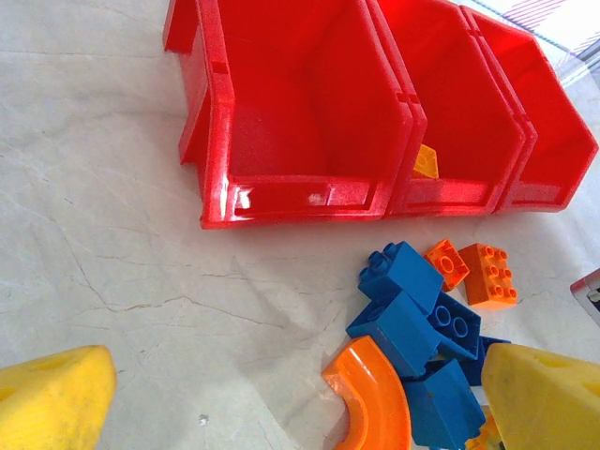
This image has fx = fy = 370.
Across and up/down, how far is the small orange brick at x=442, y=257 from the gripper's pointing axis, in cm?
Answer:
right by 11.3, down by 7.2
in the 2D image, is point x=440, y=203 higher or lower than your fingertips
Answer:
higher
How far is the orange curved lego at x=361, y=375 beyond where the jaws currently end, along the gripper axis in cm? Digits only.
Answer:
8.2
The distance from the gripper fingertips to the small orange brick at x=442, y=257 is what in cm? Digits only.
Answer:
21.9
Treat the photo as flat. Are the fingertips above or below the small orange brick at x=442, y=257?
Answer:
below
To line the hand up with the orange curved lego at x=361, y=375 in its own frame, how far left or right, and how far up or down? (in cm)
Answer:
right by 3.7, down by 9.5
